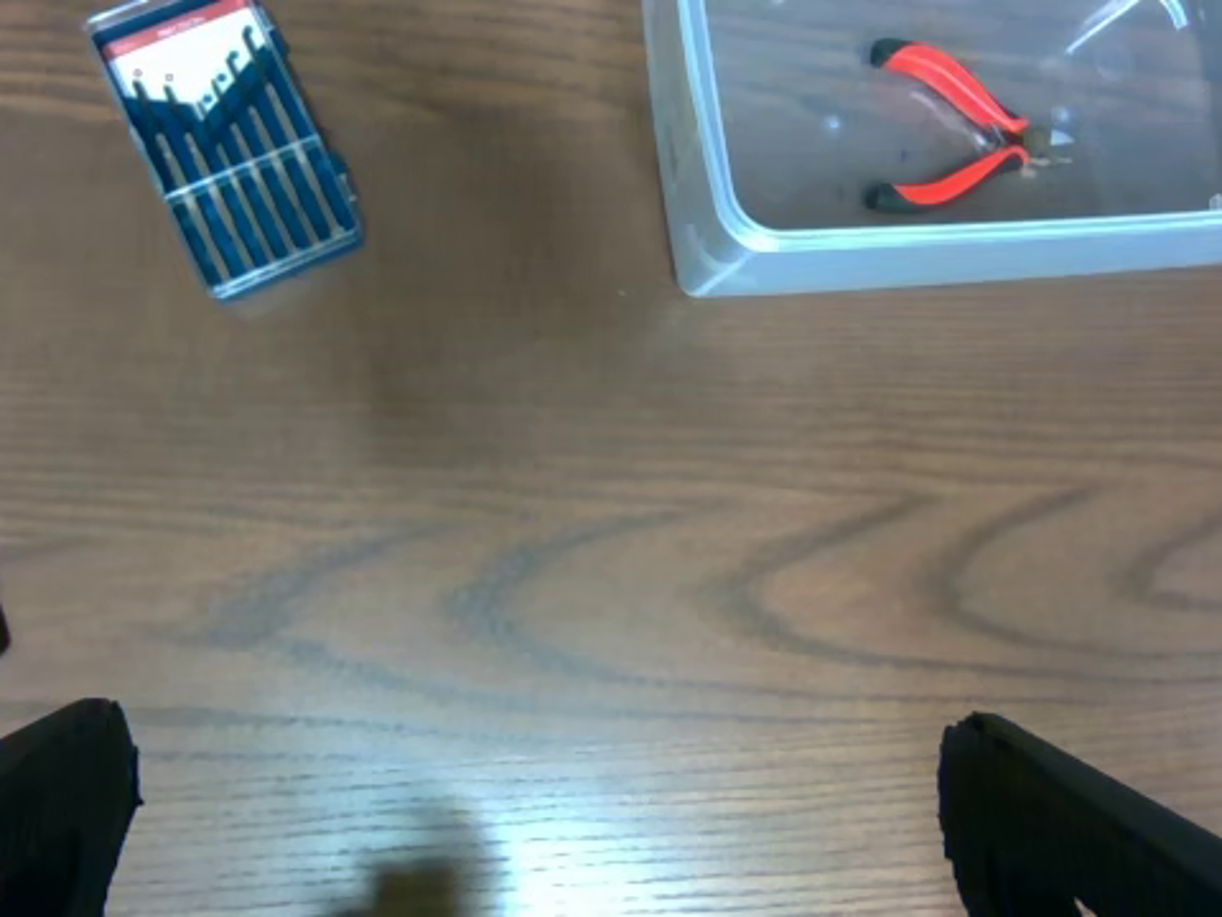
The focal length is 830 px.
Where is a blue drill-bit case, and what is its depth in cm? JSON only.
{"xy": [248, 169], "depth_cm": 34.6}
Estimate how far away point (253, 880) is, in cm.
32.4
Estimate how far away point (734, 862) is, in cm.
34.6
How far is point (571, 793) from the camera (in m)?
0.34
